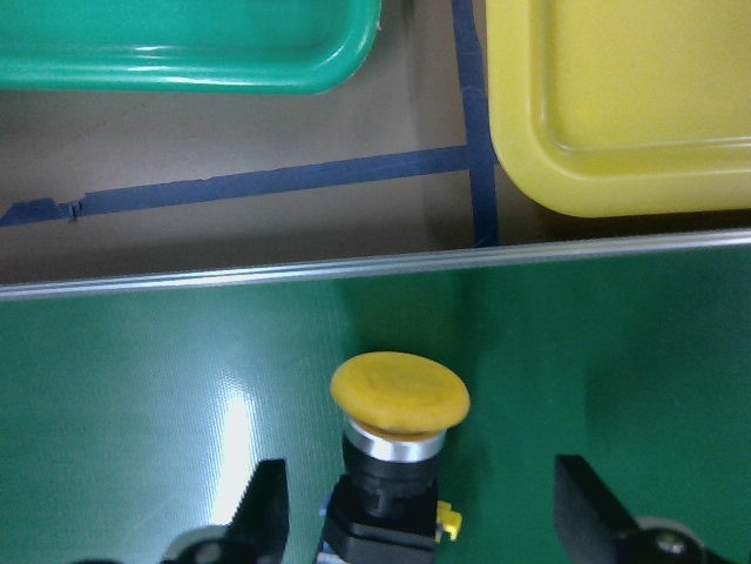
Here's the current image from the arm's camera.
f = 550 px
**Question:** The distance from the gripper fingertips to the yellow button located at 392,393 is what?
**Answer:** 28 mm.

